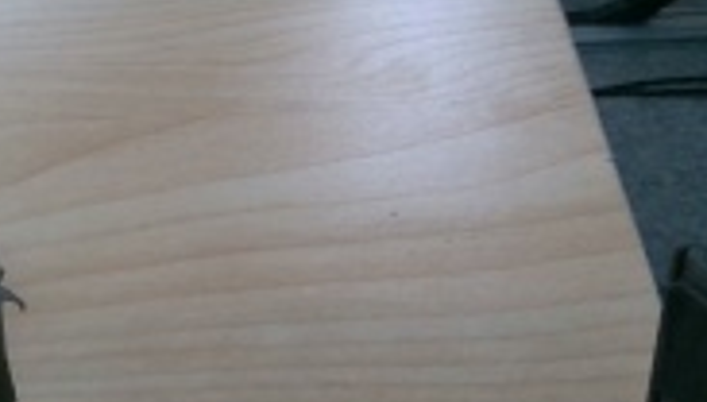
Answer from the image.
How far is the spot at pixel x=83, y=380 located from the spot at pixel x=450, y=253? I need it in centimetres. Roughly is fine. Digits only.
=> 7
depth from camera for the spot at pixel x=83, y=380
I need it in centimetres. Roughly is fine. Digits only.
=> 14
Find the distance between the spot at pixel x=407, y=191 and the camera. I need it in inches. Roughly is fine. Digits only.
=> 7
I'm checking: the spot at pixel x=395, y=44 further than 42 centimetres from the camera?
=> No
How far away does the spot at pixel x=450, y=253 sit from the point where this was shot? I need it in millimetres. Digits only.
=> 162
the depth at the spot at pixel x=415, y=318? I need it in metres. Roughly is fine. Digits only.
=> 0.15
